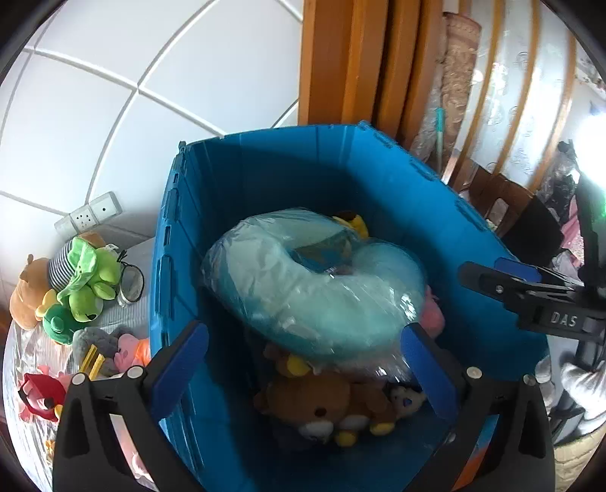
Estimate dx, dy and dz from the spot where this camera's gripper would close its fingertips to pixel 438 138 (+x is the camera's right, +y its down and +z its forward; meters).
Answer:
(0.568, -0.528, 0.629)

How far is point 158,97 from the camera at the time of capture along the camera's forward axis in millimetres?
426

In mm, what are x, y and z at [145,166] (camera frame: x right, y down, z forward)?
(-474, -272, 546)

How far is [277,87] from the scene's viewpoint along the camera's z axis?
1.882ft

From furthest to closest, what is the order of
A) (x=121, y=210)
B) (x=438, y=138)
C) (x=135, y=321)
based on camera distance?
1. (x=438, y=138)
2. (x=121, y=210)
3. (x=135, y=321)

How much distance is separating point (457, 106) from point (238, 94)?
0.880 metres

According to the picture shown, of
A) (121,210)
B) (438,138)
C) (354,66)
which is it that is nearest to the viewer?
(354,66)

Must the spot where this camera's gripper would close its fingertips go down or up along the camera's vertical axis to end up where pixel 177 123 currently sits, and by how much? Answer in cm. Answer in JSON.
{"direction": "up", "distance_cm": 41.2}

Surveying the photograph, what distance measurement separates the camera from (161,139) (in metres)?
0.522

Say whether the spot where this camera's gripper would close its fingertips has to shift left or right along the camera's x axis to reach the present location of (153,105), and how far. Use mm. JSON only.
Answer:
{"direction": "left", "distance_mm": 403}

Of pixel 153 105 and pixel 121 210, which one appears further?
pixel 121 210

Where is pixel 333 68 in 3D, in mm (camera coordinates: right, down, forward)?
(78, -475, 443)

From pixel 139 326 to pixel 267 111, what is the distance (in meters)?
0.677

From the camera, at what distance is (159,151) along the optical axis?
1.777 ft

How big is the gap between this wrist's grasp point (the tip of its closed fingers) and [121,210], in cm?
77.2

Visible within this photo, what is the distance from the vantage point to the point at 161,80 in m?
0.395

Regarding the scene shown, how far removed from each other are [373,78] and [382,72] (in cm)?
5.9

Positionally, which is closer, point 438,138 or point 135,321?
point 135,321

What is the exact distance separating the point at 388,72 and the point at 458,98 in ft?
1.669

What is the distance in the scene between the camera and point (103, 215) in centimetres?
54.5

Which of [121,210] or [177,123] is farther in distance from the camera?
[121,210]

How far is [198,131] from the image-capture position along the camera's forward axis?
0.568 m

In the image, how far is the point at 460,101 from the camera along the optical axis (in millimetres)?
654

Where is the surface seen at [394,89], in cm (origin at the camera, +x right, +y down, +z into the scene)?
(24.7, -45.3, 47.5)

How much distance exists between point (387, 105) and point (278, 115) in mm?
341

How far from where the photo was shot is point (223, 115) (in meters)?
0.570

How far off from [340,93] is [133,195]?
0.687 metres
